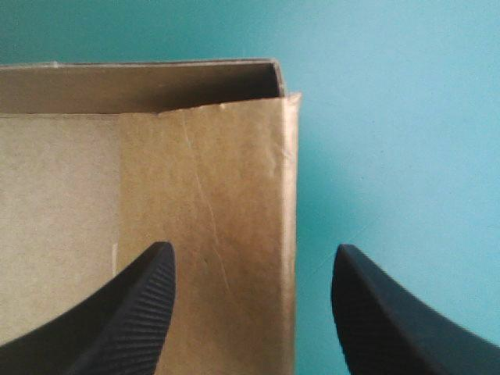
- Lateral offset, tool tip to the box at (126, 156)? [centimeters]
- left by 7.0 centimeters
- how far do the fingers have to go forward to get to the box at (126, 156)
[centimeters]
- 10.0 centimeters
